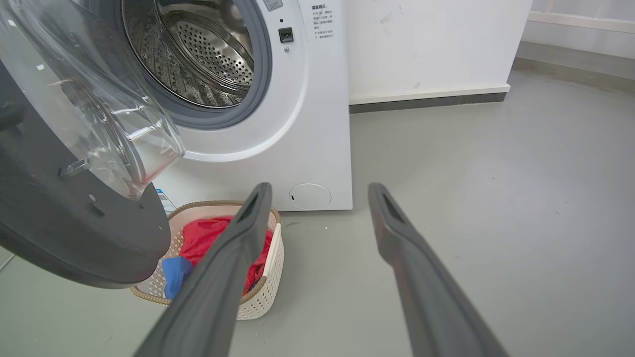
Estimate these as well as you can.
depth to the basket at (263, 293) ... 0.455 meters
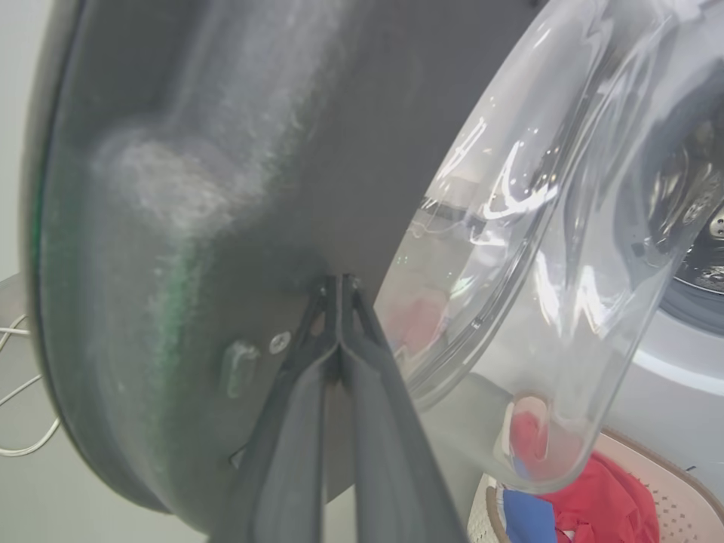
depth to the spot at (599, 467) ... 0.506 meters
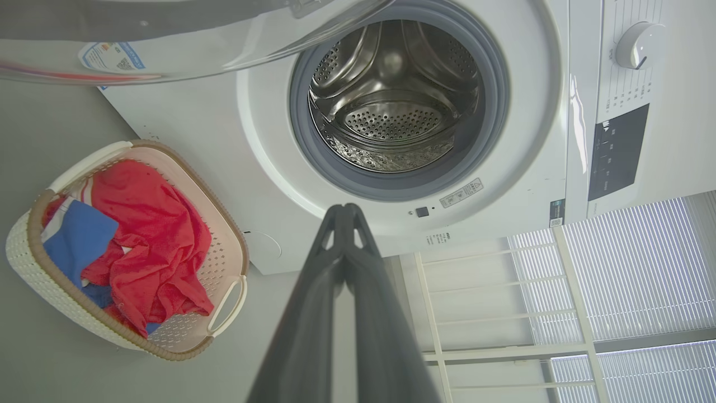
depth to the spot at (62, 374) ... 0.354 meters
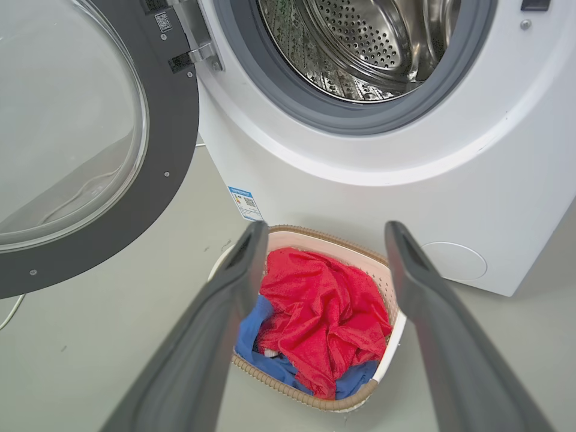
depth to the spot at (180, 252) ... 0.794 meters
